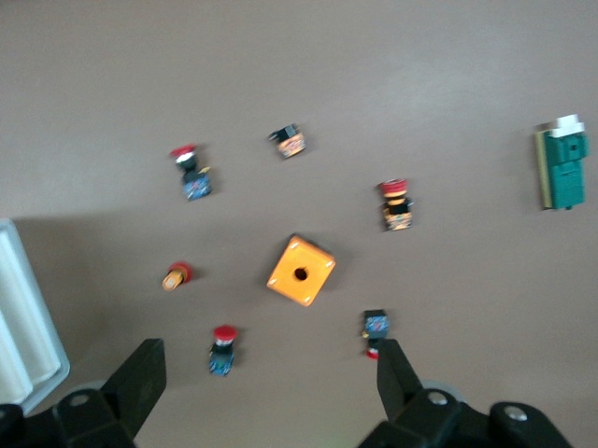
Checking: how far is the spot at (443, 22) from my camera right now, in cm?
Around 52.0 centimetres.
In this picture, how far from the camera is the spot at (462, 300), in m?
Around 0.606 metres.
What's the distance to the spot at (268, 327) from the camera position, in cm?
It's roughly 61.9 centimetres from the lens.
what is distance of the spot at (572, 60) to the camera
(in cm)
Approximately 52.8 centimetres.
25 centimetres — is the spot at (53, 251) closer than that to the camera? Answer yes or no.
No
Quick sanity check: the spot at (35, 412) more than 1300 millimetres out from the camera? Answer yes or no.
No
